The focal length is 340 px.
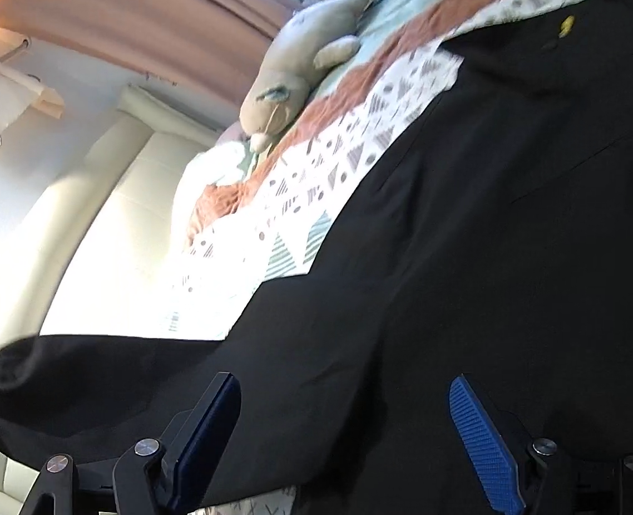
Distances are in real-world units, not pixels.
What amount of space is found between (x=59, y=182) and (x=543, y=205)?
148.8 centimetres

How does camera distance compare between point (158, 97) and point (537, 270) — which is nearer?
point (537, 270)

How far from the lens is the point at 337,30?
0.806 meters

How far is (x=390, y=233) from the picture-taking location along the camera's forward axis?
241mm

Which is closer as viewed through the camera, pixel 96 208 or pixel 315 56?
pixel 315 56

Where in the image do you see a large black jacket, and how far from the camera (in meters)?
[543, 245], 0.148 meters

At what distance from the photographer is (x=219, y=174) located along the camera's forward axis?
3.293 feet

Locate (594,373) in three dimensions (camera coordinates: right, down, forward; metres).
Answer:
(0.111, 0.044, 0.100)

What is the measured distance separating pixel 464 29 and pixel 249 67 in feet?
3.394

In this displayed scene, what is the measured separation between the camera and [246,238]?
590 mm

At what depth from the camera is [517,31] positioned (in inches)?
9.17

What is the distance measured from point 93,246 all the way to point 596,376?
4.237 ft

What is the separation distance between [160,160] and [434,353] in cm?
147.7

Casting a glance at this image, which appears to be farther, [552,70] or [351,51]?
[351,51]

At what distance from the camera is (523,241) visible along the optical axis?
15.9 cm

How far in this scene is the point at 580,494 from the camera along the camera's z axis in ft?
0.153

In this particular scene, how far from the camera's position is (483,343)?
15.4cm

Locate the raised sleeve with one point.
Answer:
[126,379]

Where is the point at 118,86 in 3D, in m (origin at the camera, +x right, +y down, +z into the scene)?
(-0.901, -0.788, 1.246)
